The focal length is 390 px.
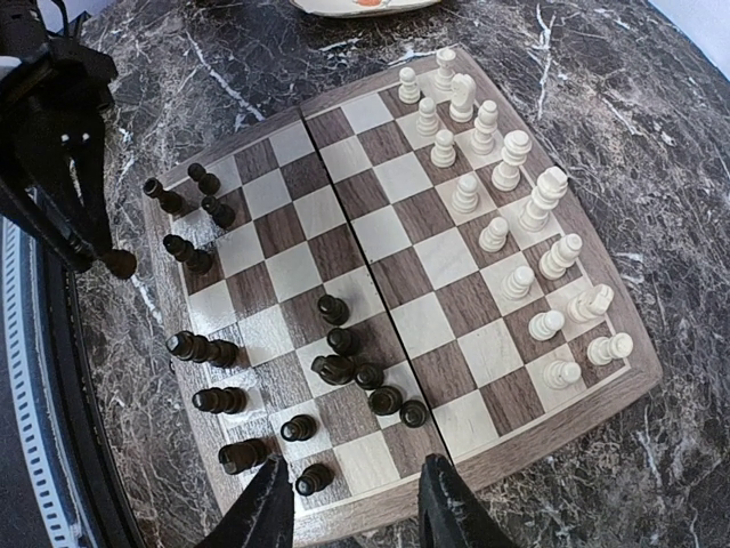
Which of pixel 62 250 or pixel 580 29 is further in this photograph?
pixel 580 29

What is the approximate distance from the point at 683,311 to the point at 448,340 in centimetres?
18.6

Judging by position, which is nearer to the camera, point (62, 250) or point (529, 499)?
point (62, 250)

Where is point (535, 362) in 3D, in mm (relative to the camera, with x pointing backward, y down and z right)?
(-201, 49, 102)

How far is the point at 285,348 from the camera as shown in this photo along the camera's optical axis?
22.7 centimetres

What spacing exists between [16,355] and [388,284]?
37.5cm

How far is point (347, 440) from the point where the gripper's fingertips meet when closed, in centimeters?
11.9

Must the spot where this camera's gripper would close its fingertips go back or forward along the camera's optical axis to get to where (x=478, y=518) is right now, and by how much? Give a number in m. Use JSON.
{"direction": "back", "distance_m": 0.031}

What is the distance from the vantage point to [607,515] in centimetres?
18.6

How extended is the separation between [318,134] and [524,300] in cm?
17.8

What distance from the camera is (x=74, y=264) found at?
0.550 ft

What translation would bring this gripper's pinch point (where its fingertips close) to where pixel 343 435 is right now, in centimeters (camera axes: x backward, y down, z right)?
(-11.4, 3.8, -0.6)

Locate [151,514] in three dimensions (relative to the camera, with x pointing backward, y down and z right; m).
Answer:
(-0.230, 0.181, -0.154)

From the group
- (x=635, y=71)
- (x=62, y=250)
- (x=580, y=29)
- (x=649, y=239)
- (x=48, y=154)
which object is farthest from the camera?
(x=580, y=29)

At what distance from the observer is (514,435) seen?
0.192m

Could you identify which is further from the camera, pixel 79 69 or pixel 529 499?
pixel 529 499

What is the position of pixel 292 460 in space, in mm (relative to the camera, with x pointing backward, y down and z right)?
(-207, 107, -36)

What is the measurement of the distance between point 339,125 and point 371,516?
0.255m

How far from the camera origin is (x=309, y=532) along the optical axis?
0.632 ft

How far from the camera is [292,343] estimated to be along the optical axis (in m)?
0.227

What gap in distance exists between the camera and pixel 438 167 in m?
0.245

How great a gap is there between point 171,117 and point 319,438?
0.322 meters

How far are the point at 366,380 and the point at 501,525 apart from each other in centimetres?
13.5

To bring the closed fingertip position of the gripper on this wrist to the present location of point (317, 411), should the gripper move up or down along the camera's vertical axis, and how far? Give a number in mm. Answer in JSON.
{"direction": "down", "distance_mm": 26}

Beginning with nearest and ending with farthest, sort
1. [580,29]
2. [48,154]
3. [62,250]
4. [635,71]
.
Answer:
[48,154] < [62,250] < [635,71] < [580,29]

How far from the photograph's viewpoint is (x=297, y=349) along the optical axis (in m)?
0.226

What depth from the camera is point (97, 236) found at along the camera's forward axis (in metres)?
0.168
